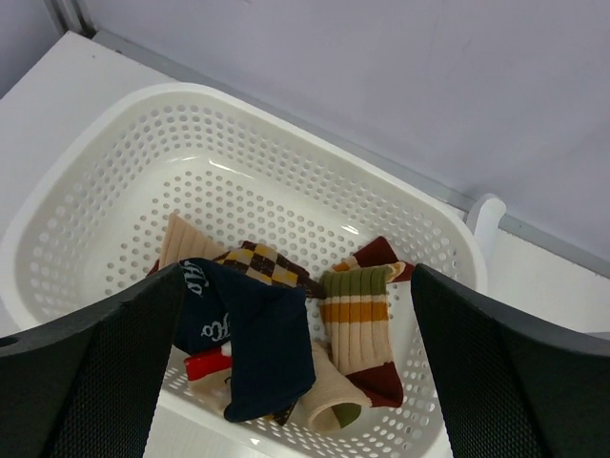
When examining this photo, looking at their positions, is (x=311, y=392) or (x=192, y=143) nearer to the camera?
(x=311, y=392)

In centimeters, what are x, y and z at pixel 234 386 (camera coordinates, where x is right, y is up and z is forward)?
(-4.5, -9.8, 23.5)

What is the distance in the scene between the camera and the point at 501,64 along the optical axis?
31.4 centimetres

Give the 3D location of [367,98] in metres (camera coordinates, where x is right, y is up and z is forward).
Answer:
(0.066, 0.141, 0.398)

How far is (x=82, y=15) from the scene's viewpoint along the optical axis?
436 mm

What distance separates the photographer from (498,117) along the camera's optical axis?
35.9cm

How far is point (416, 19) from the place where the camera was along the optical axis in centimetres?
30.8

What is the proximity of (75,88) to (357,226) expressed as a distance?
34.2cm

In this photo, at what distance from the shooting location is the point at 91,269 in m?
0.334

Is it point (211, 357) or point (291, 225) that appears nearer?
point (211, 357)

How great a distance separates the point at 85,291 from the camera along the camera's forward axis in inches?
12.80

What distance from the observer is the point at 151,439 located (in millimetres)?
303

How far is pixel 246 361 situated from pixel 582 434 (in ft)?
0.674

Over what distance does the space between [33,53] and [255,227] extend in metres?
0.330

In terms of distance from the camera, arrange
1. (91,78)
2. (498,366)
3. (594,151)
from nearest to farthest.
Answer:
(498,366)
(594,151)
(91,78)

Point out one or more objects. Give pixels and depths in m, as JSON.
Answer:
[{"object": "navy sock", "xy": [254, 343], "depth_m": 0.249}, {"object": "olive-striped sock", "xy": [357, 316], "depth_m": 0.324}, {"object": "white perforated basket", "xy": [95, 220], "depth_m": 0.333}]

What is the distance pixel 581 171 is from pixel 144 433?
1.450 feet

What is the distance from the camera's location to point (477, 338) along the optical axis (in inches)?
3.84
